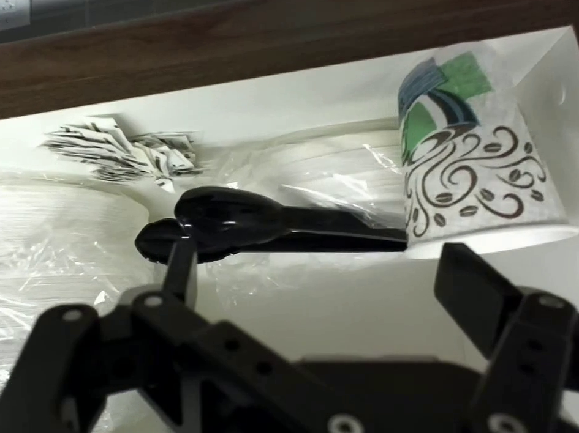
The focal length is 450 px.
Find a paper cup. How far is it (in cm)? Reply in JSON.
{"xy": [481, 198], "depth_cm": 22.7}
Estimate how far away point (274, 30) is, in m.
0.277
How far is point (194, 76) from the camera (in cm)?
27.9
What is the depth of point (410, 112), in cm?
26.8
